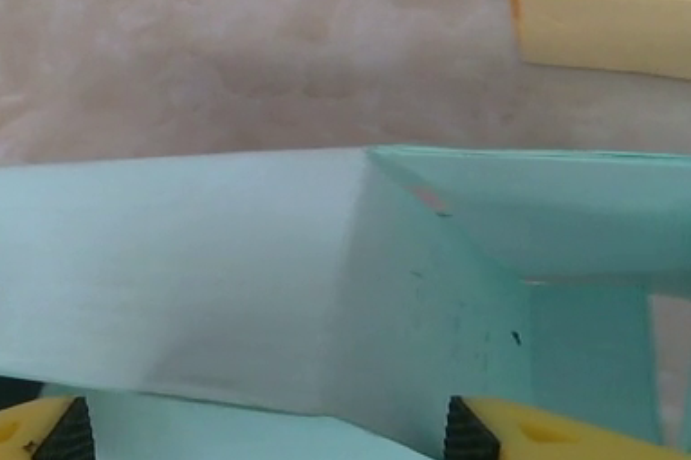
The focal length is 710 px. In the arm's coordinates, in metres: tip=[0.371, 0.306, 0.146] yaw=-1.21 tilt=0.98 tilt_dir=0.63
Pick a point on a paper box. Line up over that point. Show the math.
Paper box: pixel (228, 266)
Spot straight below the gripper: (270, 432)
Gap right in the image: about -0.005 m
Gap up in the image: about 0.022 m
Image right, in the arm's axes = (cos(yaw), sin(yaw)) = (cos(-1.21), sin(-1.21)) = (0.353, -0.936)
Image up, in the arm's axes = (-sin(yaw), cos(yaw)) = (0.936, 0.353)
Move = gap right * image right + gap up * image up = -0.005 * (0.353, -0.936) + 0.022 * (0.936, 0.353) = (0.019, 0.012) m
New position = tip + move = (0.371, 0.306) + (0.019, 0.012) = (0.390, 0.318) m
Length of the move = sqrt(0.019^2 + 0.012^2) = 0.022 m
Lined up to begin with (within 0.02 m)? 0.022 >= 0.02, so no
